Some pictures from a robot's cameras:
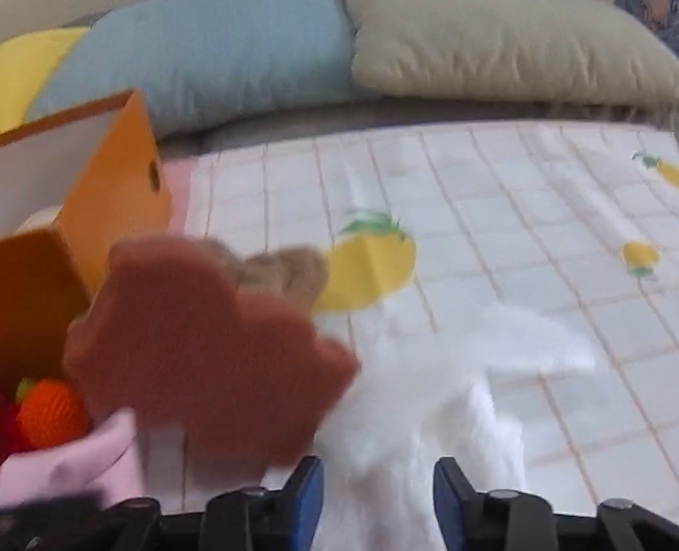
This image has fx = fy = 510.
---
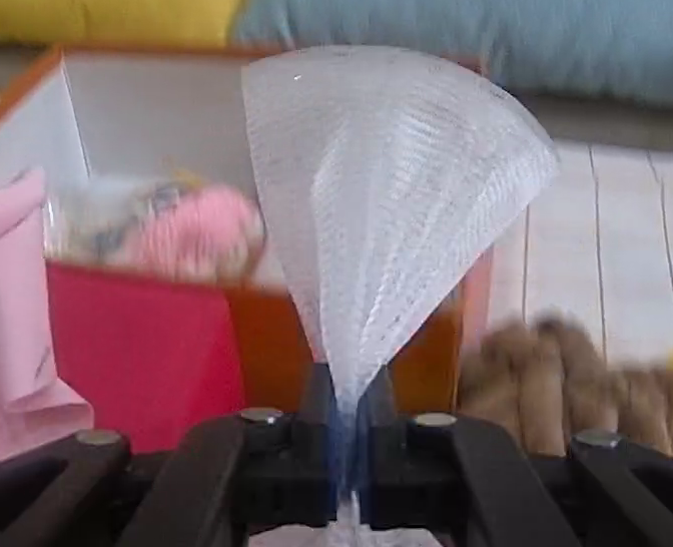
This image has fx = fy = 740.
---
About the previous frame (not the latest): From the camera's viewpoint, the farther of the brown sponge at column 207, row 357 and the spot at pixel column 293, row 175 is the spot at pixel column 293, row 175.
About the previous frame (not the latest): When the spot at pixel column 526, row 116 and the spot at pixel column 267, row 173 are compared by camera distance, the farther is the spot at pixel column 526, row 116.
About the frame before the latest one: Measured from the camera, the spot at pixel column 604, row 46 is 52.5cm away.
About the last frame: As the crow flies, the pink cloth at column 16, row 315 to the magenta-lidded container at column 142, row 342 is 10.9cm.
